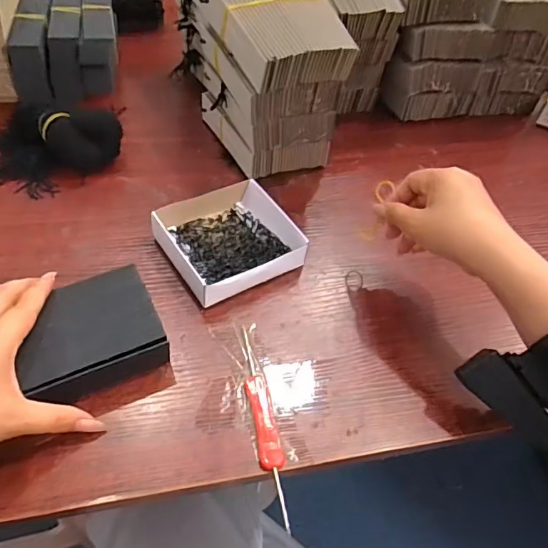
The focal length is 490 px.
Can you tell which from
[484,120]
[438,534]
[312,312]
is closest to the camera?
[312,312]

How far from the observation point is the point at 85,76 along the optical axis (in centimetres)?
56.1

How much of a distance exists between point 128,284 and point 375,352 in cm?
19.8

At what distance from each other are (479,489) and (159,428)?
87.9cm

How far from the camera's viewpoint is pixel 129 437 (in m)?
0.315

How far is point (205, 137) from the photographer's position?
0.553 m

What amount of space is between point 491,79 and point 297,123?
0.287 m

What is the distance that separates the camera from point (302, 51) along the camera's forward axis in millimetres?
413

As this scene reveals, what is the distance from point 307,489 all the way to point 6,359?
814 mm

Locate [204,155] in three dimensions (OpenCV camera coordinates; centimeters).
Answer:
(-7.6, -12.8, 52.5)

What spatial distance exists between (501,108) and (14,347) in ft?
2.053

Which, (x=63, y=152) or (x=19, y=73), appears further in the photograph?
(x=19, y=73)

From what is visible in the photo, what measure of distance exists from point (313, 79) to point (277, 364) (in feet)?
0.839

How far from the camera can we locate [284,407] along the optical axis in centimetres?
34.2

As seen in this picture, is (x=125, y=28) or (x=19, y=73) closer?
(x=19, y=73)

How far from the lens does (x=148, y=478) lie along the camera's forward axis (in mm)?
302

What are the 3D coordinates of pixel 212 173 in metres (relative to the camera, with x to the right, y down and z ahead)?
(-0.064, -0.105, 0.504)

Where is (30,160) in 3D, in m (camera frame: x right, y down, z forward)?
(-0.240, -0.112, 0.470)

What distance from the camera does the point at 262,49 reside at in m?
0.407

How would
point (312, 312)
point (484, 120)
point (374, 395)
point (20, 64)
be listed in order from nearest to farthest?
point (374, 395) → point (312, 312) → point (20, 64) → point (484, 120)

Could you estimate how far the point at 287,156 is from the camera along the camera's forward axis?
0.500 metres

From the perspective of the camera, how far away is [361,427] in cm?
33.9
